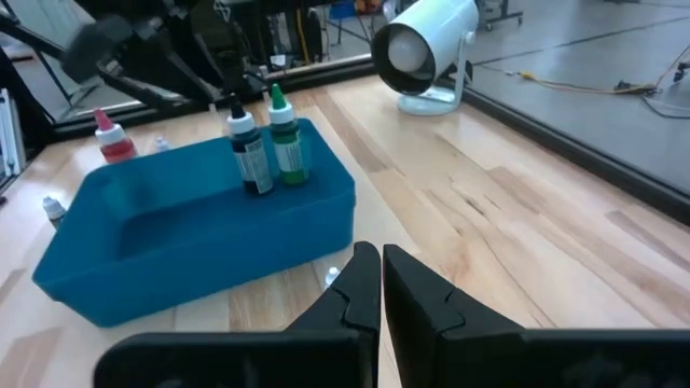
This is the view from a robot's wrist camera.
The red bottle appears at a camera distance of forty-one centimetres.
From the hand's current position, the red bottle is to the left.
